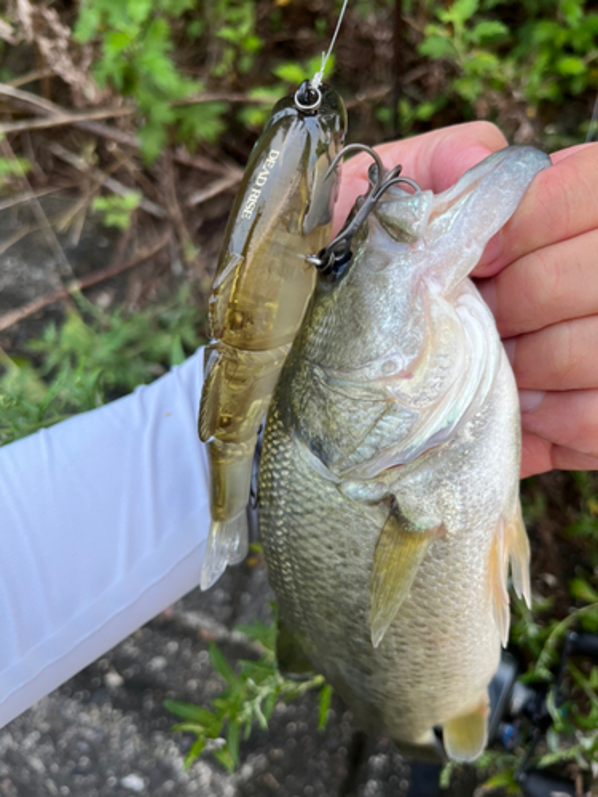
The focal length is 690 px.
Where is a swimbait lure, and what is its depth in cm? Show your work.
Pixel: (262, 295)
Endpoints: (204, 587), (310, 85)
Apparent size = √((310 - 204)² + (587 - 85)²) = 513 px
Real size ≈ 13.0 cm
Distance from the camera = focal length × real size / apparent size = 690 × 13.0 / 513 = 17.5 cm
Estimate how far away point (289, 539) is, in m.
0.210
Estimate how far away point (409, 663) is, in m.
0.214
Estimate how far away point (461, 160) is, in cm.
20.7
